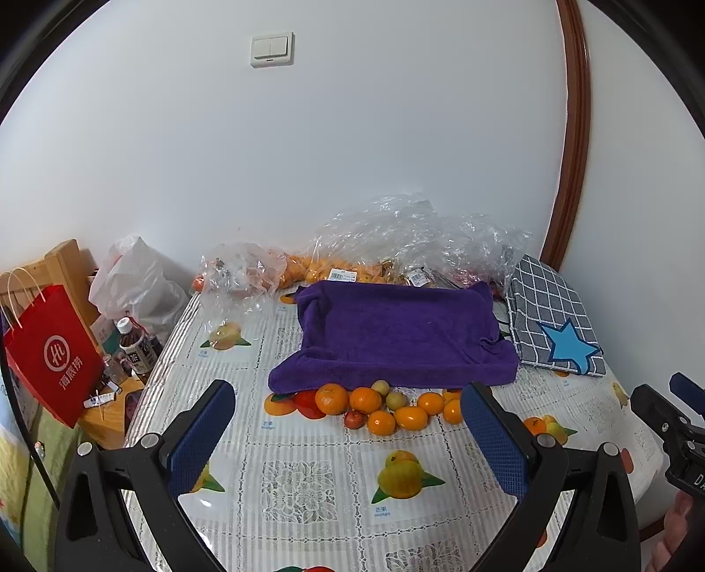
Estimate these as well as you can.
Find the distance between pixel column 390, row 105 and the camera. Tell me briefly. Depth: 46.0 centimeters.
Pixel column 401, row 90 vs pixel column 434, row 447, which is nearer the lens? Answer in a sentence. Pixel column 434, row 447 is nearer.
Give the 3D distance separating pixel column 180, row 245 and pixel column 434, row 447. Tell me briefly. roughly 70.1 centimeters
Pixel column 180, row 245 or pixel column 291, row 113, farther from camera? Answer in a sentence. Pixel column 180, row 245 is farther.
